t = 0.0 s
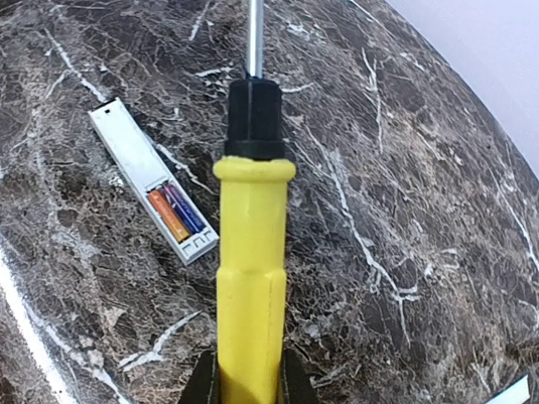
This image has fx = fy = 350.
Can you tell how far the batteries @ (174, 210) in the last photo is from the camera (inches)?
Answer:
9.6 inches.
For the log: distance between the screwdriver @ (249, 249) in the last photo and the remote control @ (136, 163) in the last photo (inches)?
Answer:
7.9 inches.
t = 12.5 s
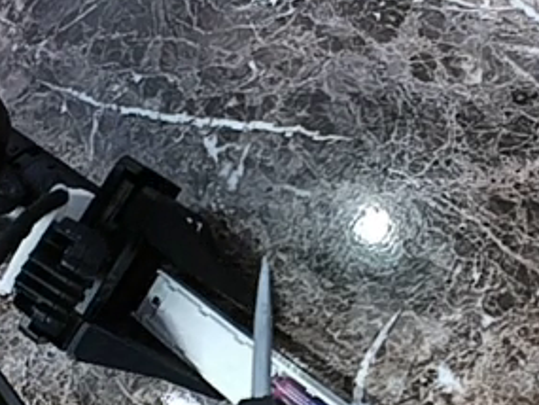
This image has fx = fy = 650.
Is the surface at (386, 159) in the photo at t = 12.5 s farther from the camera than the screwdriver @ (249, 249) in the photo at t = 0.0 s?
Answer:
Yes.
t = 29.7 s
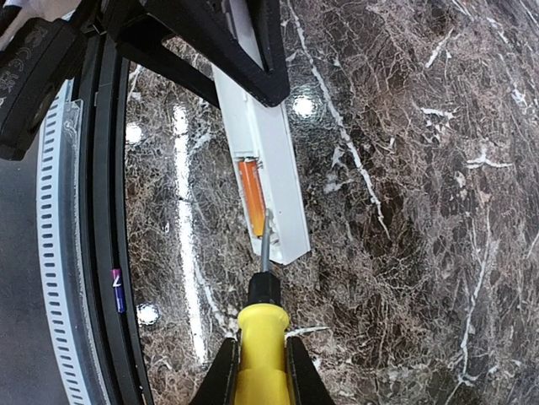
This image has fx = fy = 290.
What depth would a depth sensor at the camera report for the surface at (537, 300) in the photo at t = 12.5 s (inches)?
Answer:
10.3 inches.
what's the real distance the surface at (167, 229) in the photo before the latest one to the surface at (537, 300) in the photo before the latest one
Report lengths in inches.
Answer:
6.6 inches.
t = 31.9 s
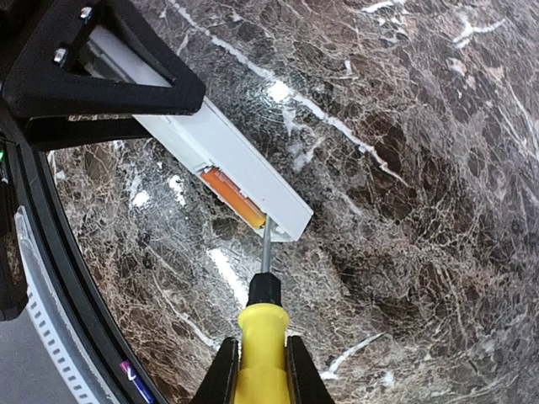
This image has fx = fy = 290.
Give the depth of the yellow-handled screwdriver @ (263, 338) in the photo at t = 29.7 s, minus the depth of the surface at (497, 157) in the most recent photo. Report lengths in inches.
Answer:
-2.5 inches.
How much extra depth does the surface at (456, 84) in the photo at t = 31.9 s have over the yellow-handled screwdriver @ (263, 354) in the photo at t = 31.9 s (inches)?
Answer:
3.0 inches.
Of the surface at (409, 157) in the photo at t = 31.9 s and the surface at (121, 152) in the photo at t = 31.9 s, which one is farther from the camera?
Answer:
The surface at (121, 152) in the photo at t = 31.9 s.
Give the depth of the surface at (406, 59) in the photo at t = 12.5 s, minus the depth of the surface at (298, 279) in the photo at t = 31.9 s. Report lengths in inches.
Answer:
6.2 inches.
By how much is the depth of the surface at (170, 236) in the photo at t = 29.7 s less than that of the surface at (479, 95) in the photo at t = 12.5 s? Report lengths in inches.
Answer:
2.2 inches.
